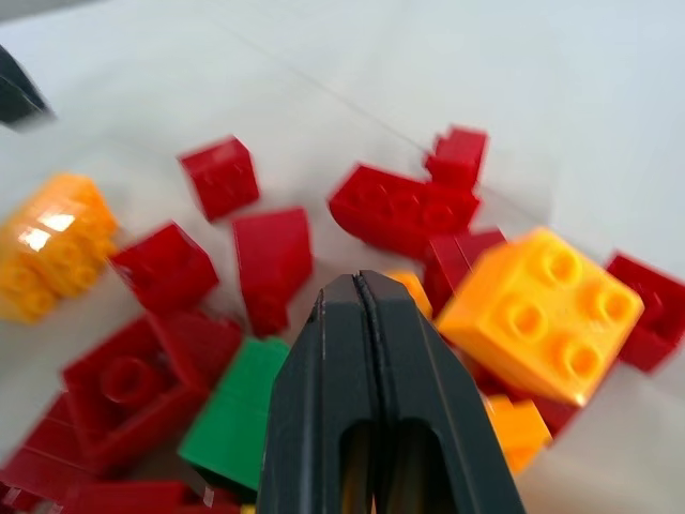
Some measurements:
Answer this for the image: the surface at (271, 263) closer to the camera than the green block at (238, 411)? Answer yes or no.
No
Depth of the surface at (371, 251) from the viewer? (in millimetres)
It's roughly 187 mm from the lens.
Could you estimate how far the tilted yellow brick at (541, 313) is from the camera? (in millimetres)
It's about 110 mm away.
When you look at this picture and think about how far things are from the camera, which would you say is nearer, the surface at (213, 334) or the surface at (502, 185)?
The surface at (213, 334) is closer.
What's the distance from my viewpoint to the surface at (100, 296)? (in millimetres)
Looks like 189 mm.
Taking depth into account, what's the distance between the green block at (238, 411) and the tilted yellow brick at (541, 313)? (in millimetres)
It comes to 84 mm.
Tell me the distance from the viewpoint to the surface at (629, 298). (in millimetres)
110 mm, roughly.
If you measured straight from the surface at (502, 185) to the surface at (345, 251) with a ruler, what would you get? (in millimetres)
They're about 90 mm apart.
